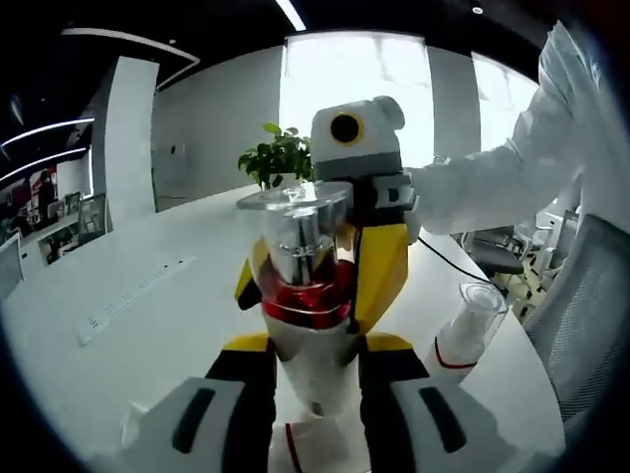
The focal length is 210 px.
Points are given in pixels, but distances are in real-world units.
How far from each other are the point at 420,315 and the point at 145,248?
0.608 m

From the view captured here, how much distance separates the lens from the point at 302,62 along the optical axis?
1.953 m

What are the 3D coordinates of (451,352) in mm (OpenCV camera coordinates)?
(71, 61, 81)

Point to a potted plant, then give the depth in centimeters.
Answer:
(280, 156), 80.6 centimeters

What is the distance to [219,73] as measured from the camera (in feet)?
6.937

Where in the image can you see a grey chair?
[594,326]

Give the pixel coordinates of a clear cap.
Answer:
[296,221]

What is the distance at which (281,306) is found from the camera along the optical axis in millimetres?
75

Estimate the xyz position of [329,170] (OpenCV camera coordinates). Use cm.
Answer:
(1.2, -5.6, 17.2)

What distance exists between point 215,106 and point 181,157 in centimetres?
90.7

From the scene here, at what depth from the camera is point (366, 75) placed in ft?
6.122

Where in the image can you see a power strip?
[126, 296]

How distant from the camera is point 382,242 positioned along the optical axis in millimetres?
81

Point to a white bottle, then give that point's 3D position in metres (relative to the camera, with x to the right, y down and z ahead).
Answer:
[313,346], at (-0.001, 0.043, 0.075)

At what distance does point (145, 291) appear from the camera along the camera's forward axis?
0.258 meters

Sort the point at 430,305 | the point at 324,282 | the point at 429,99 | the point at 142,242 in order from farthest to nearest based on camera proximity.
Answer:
the point at 429,99
the point at 142,242
the point at 430,305
the point at 324,282

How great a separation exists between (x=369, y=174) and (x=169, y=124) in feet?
12.396

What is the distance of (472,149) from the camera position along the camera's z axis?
1.812 m

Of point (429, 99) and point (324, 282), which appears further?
point (429, 99)

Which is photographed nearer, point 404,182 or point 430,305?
point 404,182

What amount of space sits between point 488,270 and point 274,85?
2929 millimetres

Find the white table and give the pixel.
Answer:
(145, 336)

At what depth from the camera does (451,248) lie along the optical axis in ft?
1.411
